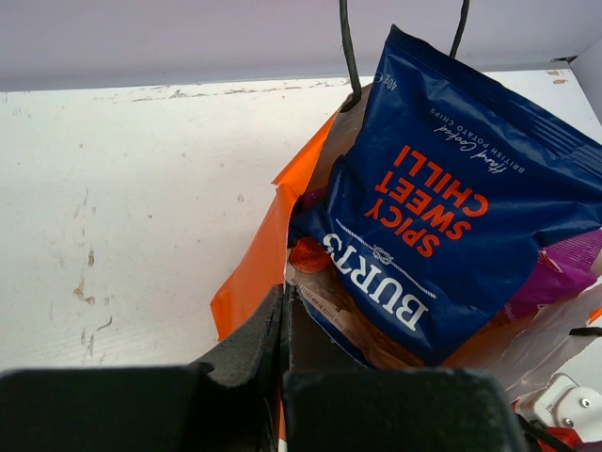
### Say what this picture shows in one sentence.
A blue packet of Burts spicy sweet chilli potato chips sits with other packets in an orange and white bag with dark handles, with a dark gripper in front.

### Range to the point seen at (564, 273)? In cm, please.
19.1cm

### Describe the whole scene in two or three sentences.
An open bag with an orange side and dark cord handles holds snack packets, including a dark blue one and a purple one. It stands on a scuffed white surface in front of a pale wall. A dark gripper reaches in from the bottom of the view, and part of a white and red object shows at the lower right.

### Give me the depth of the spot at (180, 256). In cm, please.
38.0cm

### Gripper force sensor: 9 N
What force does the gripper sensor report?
9 N

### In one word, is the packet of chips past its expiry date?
Unknown

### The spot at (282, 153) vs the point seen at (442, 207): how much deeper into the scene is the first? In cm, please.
25.7cm

